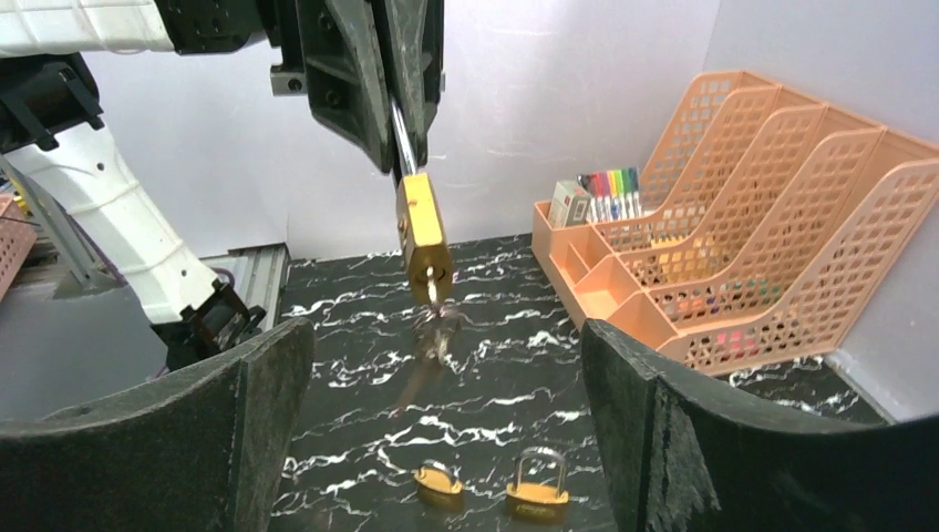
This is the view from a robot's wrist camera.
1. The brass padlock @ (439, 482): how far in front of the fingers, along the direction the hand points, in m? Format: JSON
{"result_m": 0.056}
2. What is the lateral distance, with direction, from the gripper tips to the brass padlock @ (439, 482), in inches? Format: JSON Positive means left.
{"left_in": 0.8}
